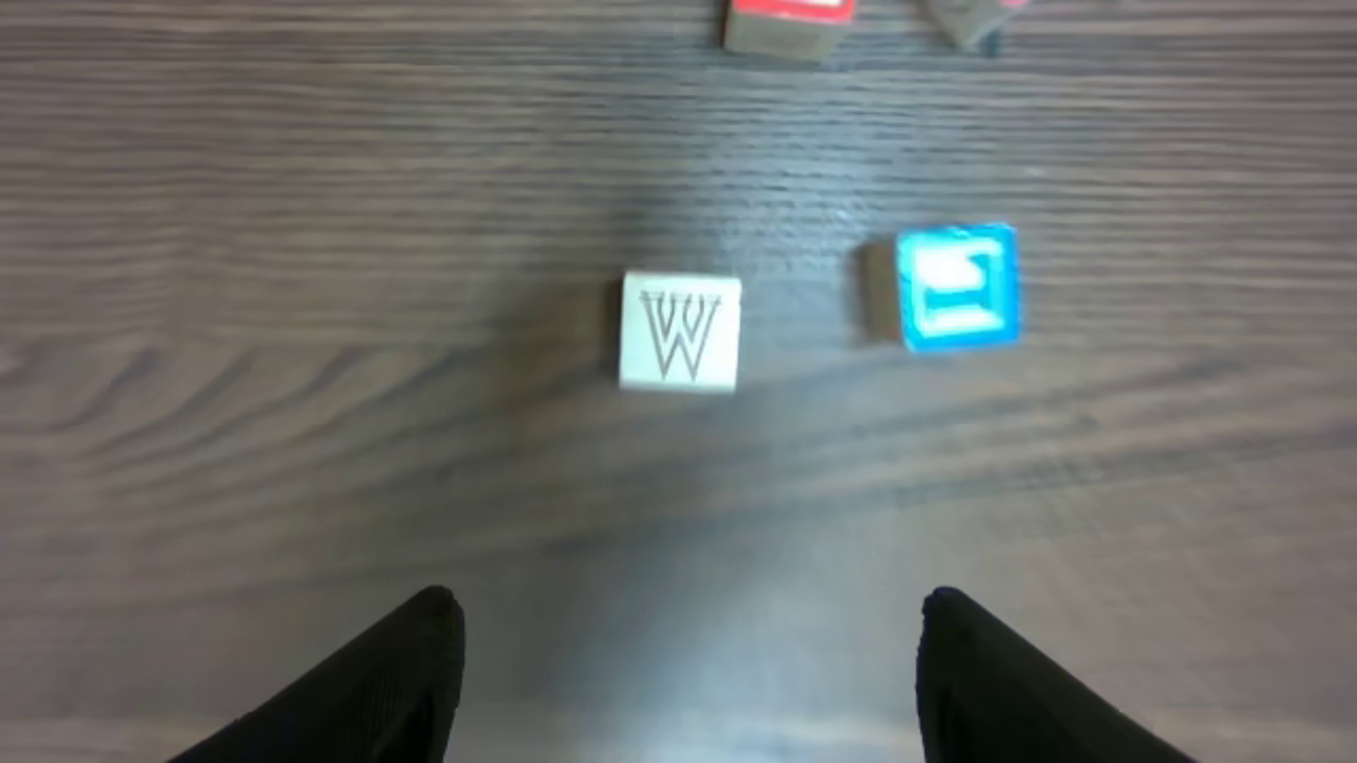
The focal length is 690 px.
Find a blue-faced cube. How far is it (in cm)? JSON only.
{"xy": [955, 261], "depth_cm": 17.4}
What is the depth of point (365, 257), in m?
0.202
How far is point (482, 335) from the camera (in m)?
0.205
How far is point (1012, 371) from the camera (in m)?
0.209
